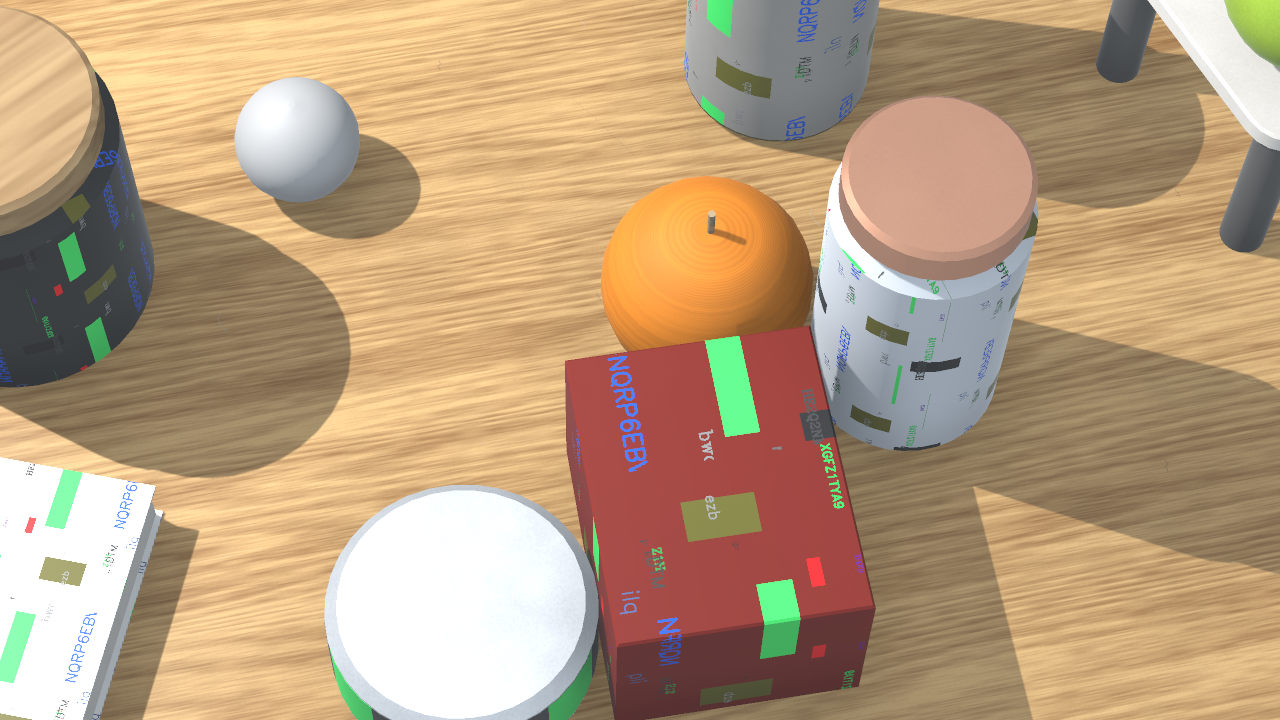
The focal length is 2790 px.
Could you work out the distance between point (466, 394) and the ball at pixel (297, 139)?
Point (466, 394) and the ball at pixel (297, 139) are 10.3 cm apart.
Range to point (776, 213)?
Seen from the camera, point (776, 213) lies at a depth of 90.6 cm.
Compute the depth of the can at pixel (463, 611) in camera coordinates.
The distance between the lens and the can at pixel (463, 611) is 85.9 cm.
In this picture, how far from the camera is the jar at pixel (922, 270)?
From where the picture was taken, the jar at pixel (922, 270) is about 82.6 cm away.
